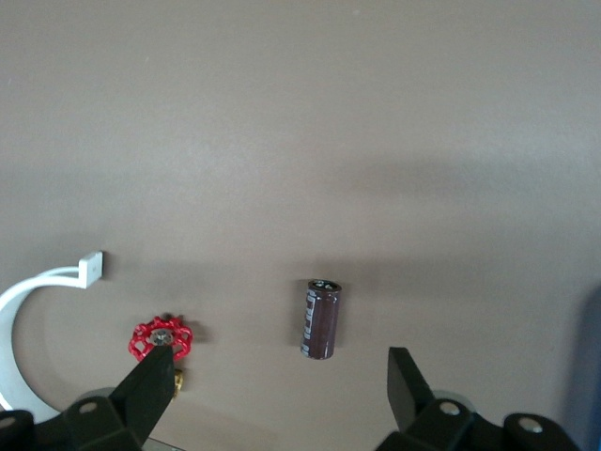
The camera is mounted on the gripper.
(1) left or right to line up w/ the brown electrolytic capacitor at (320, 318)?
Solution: right
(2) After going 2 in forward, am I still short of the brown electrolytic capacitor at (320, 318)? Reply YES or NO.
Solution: YES
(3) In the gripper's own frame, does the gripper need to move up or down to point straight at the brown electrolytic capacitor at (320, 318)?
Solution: down
